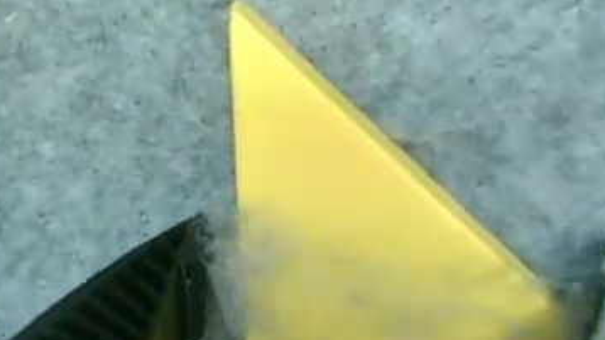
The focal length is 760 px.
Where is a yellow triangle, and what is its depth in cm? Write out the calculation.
Pixel: (392, 318)
Edge pixels: (241, 266), (510, 252)
Size in the image = √((510 - 241)² + (266 - 252)²) = 269 px
Real size ≈ 3.6 cm
Depth = focal length × real size / size in the image = 760 × 3.6 / 269 = 10.2 cm
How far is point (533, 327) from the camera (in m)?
0.103
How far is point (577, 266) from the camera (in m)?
0.106
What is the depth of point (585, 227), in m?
0.104
